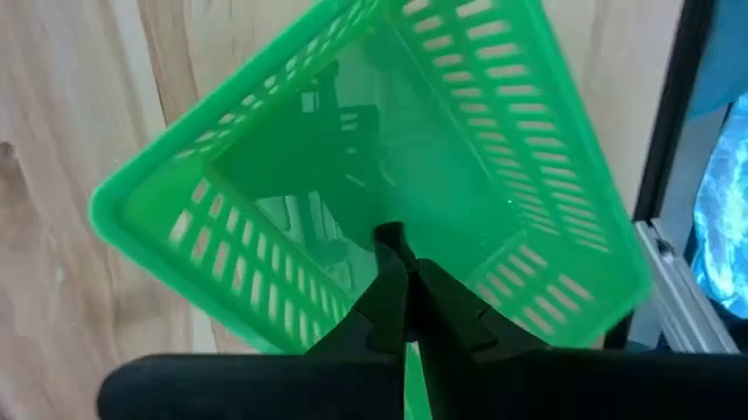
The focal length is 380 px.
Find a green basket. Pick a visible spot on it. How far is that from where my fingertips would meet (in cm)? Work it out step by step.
Where the fingertips would meet: at (411, 279), depth ≈ 11.0 cm
Green basket: at (401, 117), depth ≈ 15.0 cm
Ahead = object depth - fingertip depth = 15.0 - 11.0 = 4.0 cm
Right of the fingertips ≈ 0.0 cm
Down from the fingertips ≈ -5.7 cm
Straight-line distance = √(ahead² + right² + down²) = √(4.0² + 0.0² + (-5.7)²) = 7.0 cm
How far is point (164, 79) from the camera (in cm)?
12.3
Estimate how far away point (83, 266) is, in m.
0.135
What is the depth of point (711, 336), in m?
0.197
